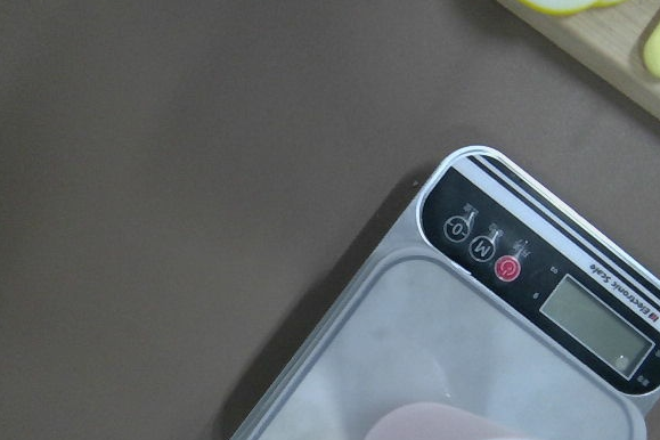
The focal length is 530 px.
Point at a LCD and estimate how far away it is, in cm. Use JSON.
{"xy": [596, 325], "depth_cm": 24.2}
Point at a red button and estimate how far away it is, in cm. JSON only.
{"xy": [510, 269], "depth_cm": 23.8}
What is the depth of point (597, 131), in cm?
25.8
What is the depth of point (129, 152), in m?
0.250
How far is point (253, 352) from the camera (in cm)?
25.8
